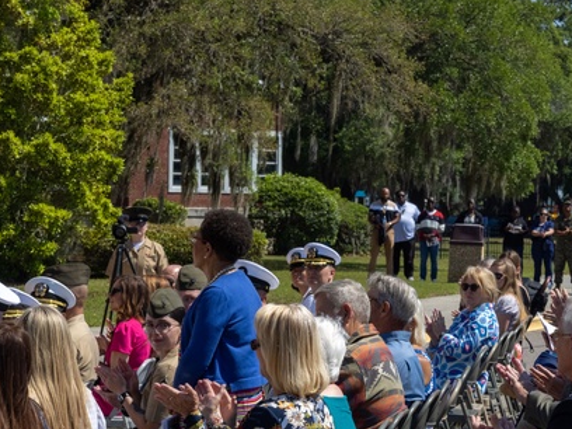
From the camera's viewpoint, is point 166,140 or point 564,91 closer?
point 166,140

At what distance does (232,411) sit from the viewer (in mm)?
5894

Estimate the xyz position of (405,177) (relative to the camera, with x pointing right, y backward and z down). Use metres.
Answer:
(3.78, -51.79, -1.17)

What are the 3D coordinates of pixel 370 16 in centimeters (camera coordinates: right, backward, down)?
(196, -3815, -457)

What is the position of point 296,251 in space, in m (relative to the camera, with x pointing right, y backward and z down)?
(0.07, -11.07, 0.25)

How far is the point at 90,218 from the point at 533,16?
3105 cm

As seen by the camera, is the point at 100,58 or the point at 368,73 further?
the point at 368,73

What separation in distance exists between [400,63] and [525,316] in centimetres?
2359

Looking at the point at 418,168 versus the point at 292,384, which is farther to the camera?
the point at 418,168

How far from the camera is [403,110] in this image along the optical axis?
37791 millimetres

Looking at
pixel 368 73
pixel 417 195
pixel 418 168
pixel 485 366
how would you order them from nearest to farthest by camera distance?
1. pixel 485 366
2. pixel 368 73
3. pixel 418 168
4. pixel 417 195

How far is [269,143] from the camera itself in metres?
35.3

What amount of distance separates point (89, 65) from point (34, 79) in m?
1.09

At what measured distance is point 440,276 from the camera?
1448 inches

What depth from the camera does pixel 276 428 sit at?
226 inches

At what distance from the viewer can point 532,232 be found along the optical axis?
3268cm

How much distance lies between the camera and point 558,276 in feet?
99.5

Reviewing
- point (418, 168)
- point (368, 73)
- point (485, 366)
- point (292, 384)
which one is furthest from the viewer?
point (418, 168)

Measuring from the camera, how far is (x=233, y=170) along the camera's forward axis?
35.6 meters

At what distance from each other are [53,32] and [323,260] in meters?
19.8

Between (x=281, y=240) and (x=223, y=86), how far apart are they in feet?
29.9

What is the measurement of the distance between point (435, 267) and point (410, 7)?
1543cm

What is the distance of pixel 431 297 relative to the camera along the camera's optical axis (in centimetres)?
2836
